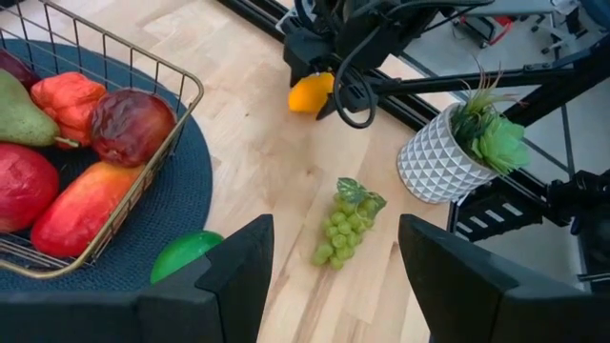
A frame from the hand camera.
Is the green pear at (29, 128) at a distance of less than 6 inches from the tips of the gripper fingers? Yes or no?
No

